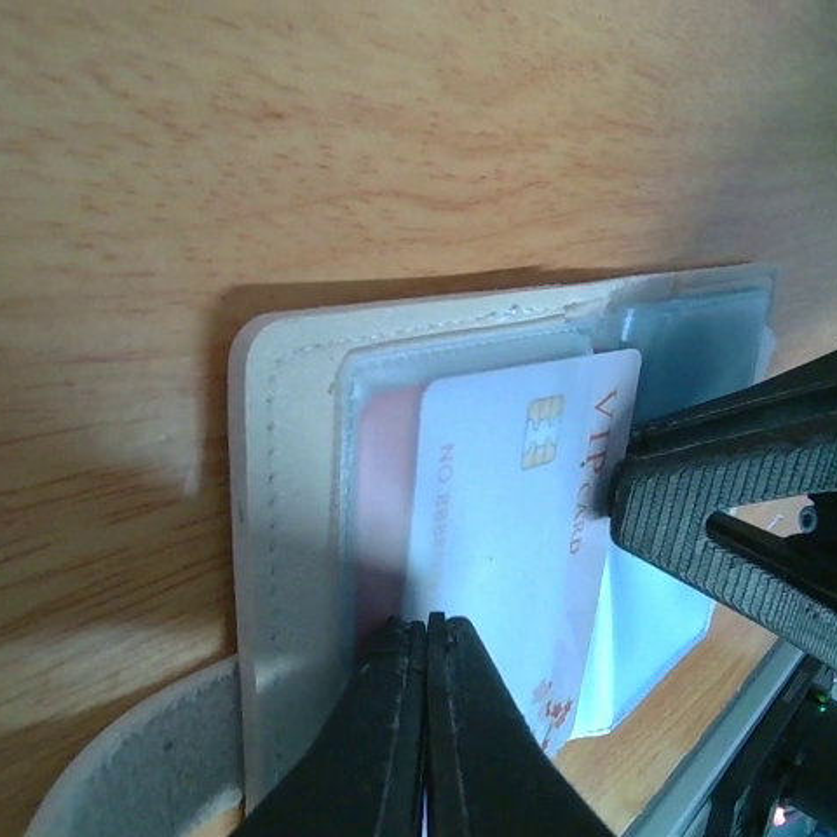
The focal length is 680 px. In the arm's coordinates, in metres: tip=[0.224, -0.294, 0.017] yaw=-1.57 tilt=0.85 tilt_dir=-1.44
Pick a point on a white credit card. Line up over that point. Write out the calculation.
White credit card: at (518, 452)
Where the gripper would land: (414, 647)
Offset right in the picture: about 0.023 m
Offset up in the picture: about 0.023 m
Picture right, in the arm's axes = (cos(yaw), sin(yaw)) = (cos(-1.57), sin(-1.57)) = (0.001, -1.000)
Picture up, in the arm's axes = (-sin(yaw), cos(yaw)) = (1.000, 0.001)
Move = offset right * picture right + offset up * picture up = 0.023 * (0.001, -1.000) + 0.023 * (1.000, 0.001) = (0.023, -0.023) m
New position = tip + move = (0.224, -0.294) + (0.023, -0.023) = (0.247, -0.317) m
Distance to move = sqrt(0.023^2 + (-0.023)^2) = 0.033 m
Lined up before the move (within 0.02 m)? 0.033 >= 0.02, so no
